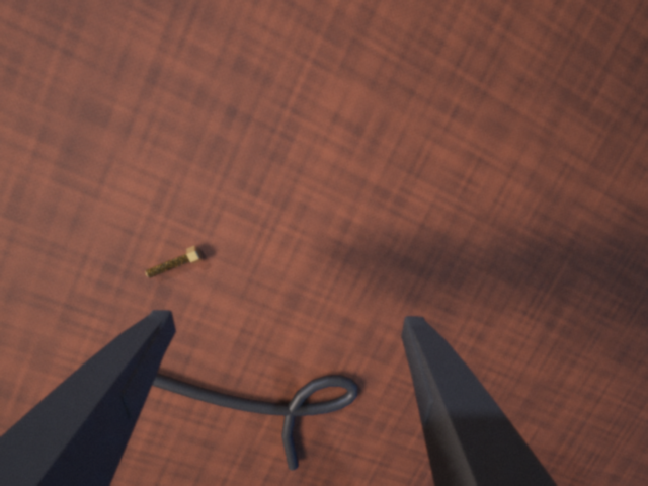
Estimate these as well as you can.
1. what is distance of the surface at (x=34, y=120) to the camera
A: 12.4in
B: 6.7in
B
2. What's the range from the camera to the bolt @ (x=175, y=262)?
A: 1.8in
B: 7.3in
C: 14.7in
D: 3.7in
B
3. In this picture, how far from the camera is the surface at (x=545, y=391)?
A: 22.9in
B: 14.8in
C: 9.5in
C
